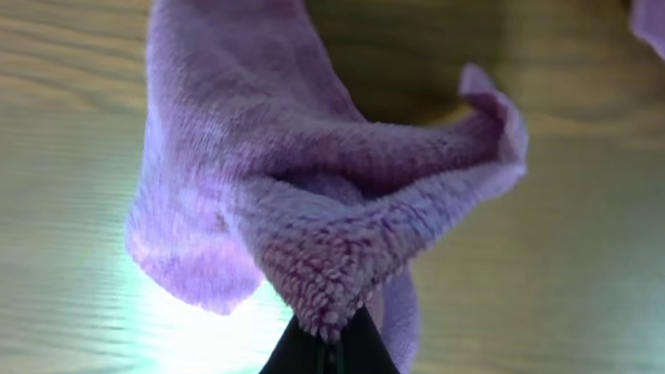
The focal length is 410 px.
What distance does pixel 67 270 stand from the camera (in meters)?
0.28

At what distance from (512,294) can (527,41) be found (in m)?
0.17

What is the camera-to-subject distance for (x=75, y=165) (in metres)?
0.26

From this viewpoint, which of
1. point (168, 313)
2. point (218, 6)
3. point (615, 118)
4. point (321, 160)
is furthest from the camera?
point (168, 313)

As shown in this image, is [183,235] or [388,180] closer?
[388,180]

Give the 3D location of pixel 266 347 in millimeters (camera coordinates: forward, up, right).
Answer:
(295, -115, -48)

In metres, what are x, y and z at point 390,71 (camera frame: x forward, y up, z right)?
(0.252, 0.072, 0.036)

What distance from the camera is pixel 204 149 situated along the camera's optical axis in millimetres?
207

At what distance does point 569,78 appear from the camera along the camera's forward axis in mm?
254

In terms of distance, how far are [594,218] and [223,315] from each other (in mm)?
264

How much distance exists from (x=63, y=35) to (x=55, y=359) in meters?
0.23

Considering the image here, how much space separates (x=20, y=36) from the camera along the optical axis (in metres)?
0.24

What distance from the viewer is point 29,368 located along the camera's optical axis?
0.970ft

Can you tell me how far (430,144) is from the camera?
0.732 ft

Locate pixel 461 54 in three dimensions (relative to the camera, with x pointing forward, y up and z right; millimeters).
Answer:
(250, 82, 80)

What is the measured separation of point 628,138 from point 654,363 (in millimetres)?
172

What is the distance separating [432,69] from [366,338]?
0.704ft

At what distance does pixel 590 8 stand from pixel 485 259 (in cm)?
17.2

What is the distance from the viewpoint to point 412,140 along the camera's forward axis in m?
0.22

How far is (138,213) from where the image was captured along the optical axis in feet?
0.84

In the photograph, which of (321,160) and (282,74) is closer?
(321,160)

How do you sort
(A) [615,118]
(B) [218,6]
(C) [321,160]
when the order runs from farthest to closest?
(A) [615,118] > (B) [218,6] > (C) [321,160]

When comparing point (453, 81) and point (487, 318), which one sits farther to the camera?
point (487, 318)
